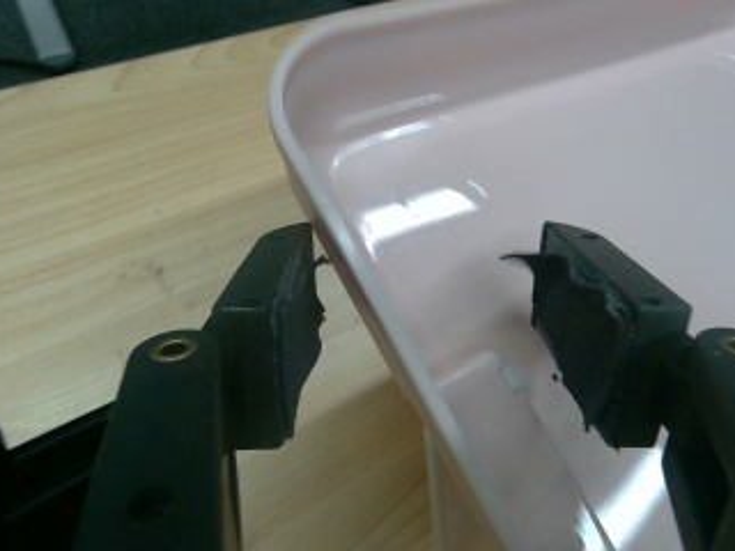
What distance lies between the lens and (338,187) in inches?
6.15

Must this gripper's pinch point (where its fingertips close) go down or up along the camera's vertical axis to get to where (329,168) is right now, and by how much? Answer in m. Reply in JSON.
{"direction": "up", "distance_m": 0.029}

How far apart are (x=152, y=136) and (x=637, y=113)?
8.68 inches

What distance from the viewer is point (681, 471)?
0.072 meters

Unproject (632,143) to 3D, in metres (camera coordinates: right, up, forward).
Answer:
(0.098, 0.049, 0.179)

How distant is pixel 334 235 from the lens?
10.1 cm

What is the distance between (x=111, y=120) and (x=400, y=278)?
19.2 cm

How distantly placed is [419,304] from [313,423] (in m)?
0.080

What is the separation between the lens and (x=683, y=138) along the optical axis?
183mm

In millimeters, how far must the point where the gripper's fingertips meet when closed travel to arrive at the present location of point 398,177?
61

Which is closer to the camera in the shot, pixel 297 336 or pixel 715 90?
pixel 297 336

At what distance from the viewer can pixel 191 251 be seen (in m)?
0.224

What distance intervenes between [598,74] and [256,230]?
158 mm

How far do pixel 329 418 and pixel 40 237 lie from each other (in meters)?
0.146

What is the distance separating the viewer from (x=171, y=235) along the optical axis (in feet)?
0.743

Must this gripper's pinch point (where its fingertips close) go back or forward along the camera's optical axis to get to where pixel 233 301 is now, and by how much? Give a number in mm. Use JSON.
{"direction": "back", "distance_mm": 26}

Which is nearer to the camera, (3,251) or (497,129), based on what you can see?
(497,129)

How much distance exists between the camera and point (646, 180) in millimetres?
174

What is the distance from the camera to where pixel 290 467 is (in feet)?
0.609

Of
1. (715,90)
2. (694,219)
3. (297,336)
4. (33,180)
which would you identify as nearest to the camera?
(297,336)

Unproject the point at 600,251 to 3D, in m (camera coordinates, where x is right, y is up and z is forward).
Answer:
(0.046, 0.005, 0.095)

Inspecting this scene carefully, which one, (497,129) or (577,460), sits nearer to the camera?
(577,460)

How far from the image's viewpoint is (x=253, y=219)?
23.6 cm

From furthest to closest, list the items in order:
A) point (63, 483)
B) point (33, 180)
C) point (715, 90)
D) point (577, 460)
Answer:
1. point (33, 180)
2. point (715, 90)
3. point (577, 460)
4. point (63, 483)

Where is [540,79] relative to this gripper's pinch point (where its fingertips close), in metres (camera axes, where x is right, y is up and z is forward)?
(0.053, 0.067, 0.070)

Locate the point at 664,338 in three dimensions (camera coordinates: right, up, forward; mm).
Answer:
(48, -10, 77)

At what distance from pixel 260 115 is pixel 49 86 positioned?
105 mm
